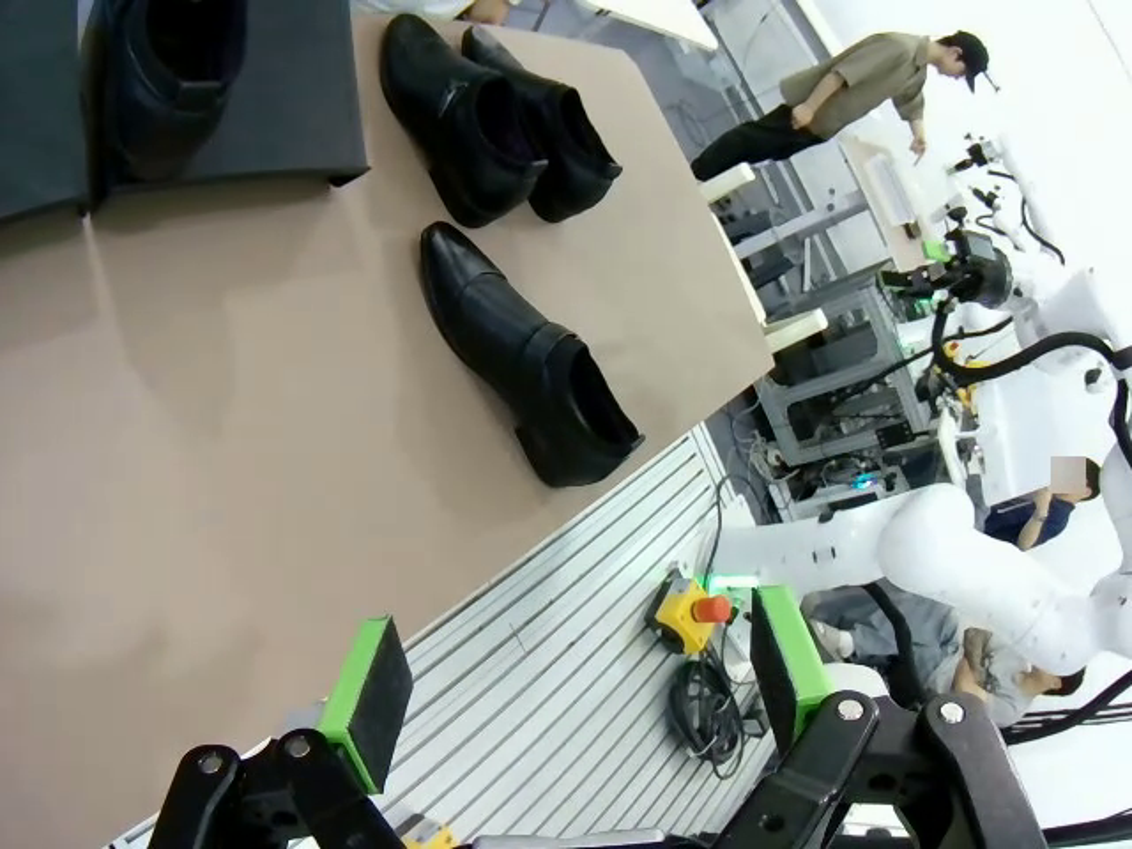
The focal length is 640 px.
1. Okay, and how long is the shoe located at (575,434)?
About 0.271 m, I think.
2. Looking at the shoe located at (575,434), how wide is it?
It measures about 0.080 m.
